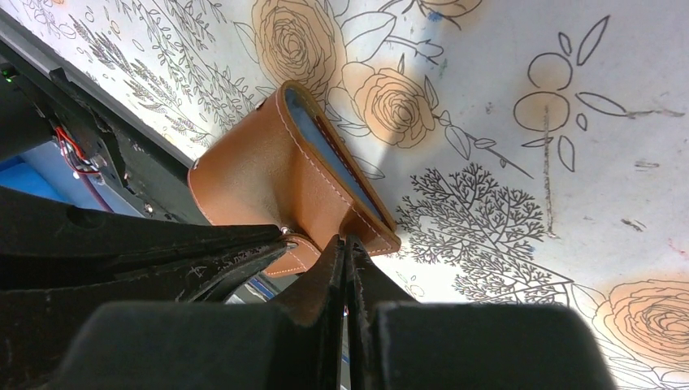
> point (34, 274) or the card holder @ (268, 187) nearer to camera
Point (34, 274) is the nearer one.
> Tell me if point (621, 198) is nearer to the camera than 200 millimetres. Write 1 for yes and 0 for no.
1
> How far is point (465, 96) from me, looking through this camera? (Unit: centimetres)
Maybe 9.7 centimetres.
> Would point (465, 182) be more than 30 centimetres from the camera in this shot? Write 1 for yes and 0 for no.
0
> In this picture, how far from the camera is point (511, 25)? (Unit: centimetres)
Point (511, 25) sits about 8.1 centimetres away.
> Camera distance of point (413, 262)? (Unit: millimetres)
Looks like 154 millimetres.
